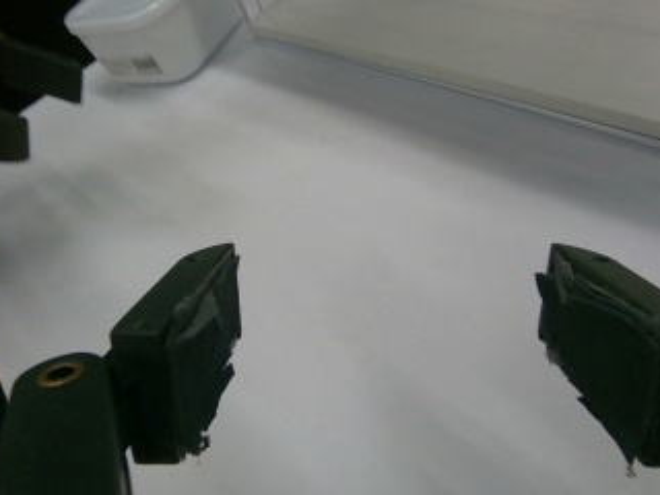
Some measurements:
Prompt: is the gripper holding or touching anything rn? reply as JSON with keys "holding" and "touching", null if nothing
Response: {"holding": null, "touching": null}

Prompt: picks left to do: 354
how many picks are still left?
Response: There are 354 picks left.

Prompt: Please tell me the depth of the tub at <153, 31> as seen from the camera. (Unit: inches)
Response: 13.9

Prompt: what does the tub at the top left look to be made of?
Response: Translucent white plastic

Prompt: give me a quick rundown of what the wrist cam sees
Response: Two dark gripper fingers with ragged, torn pads are spread apart over a mostly bare white surface. A white translucent tub with a label sits at the top left, and a pale flat panel or board runs along the top right. Some other dark parts poke in at the left edge.

